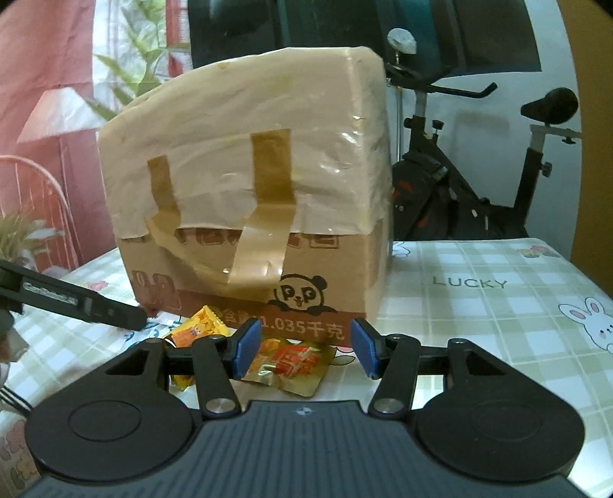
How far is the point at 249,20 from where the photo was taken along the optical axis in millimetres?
1158

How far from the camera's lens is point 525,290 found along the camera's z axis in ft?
0.802

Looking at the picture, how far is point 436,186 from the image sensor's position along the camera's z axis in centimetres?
112.8

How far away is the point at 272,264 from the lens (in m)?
0.161

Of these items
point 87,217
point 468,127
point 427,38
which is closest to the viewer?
point 87,217

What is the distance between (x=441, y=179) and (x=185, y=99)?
1139 mm

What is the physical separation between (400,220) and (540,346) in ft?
4.186

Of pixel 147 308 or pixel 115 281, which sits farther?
pixel 115 281

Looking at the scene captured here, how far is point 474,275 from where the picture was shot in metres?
0.298

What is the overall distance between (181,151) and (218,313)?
15.0cm

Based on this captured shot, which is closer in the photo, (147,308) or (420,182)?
(147,308)

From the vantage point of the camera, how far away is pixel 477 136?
3.597ft

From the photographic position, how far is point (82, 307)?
0.434 feet

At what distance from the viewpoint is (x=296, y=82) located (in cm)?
15.4

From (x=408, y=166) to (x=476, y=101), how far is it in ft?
1.621

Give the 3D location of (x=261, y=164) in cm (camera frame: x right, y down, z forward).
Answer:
(-2.9, -5.9, 18.2)

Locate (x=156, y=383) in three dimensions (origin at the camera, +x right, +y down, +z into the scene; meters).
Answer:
(-0.038, 0.033, 0.062)

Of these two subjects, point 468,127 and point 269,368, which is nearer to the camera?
point 269,368

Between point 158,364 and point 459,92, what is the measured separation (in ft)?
4.831

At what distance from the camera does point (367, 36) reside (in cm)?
141.1

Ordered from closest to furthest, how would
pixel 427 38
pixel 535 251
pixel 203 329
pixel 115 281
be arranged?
pixel 203 329, pixel 535 251, pixel 115 281, pixel 427 38

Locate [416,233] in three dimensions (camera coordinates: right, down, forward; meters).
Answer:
(0.544, -0.100, 1.309)

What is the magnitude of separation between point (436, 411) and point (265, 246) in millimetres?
131
